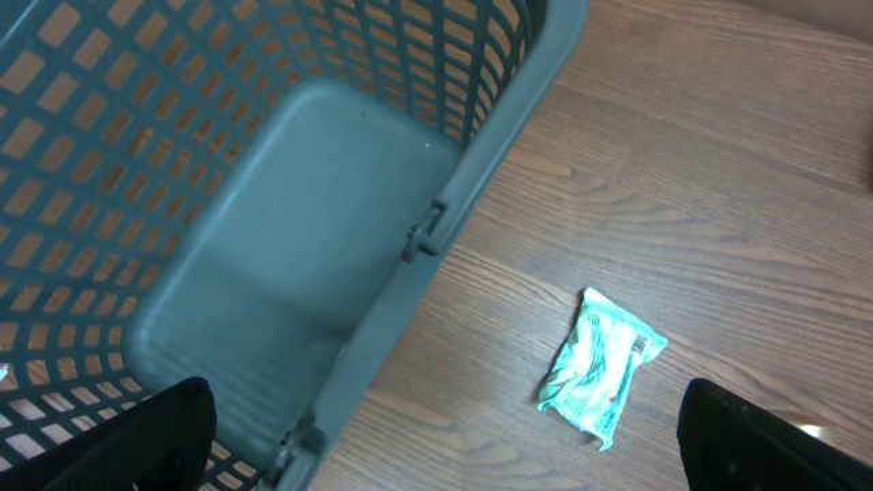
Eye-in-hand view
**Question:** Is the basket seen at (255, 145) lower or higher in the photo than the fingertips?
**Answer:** higher

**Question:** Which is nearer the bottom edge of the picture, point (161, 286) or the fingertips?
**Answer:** the fingertips

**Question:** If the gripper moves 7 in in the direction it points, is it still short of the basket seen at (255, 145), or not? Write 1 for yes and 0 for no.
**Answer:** 1

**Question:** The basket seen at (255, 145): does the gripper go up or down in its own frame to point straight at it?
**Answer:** down

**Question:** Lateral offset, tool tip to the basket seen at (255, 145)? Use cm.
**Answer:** 19.4 to the left

